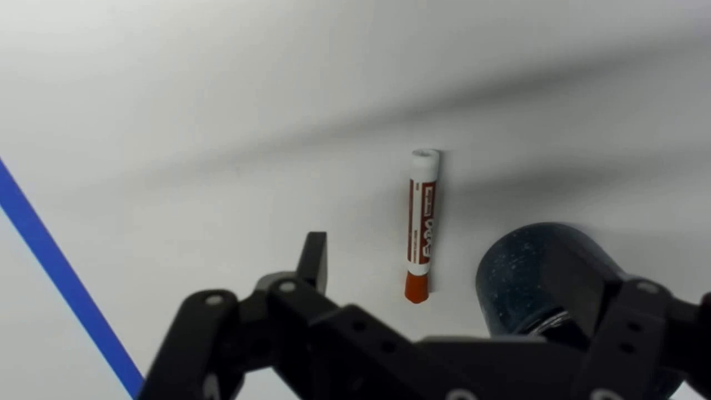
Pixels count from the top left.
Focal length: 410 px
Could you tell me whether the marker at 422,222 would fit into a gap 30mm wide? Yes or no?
Yes.
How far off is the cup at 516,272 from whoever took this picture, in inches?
10.1
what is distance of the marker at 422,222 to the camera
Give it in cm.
28.3
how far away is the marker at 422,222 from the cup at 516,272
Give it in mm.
68
